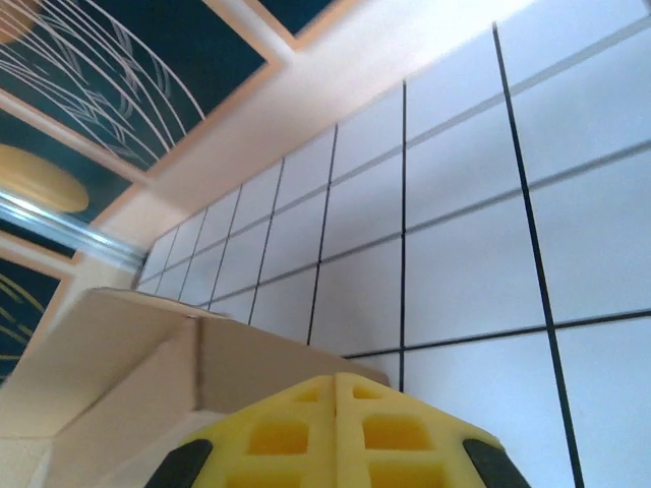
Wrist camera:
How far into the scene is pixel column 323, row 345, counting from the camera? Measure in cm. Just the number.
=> 34.6
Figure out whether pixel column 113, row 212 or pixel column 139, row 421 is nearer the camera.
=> pixel column 139, row 421
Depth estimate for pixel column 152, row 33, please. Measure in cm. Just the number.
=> 42.5
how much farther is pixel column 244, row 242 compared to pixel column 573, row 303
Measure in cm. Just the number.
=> 31.2
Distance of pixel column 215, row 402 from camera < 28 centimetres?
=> Yes.
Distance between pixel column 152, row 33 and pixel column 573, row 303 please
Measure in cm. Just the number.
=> 46.2
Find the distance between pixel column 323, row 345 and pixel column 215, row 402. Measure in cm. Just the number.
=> 18.7
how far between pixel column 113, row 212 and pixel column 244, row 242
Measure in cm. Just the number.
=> 36.3
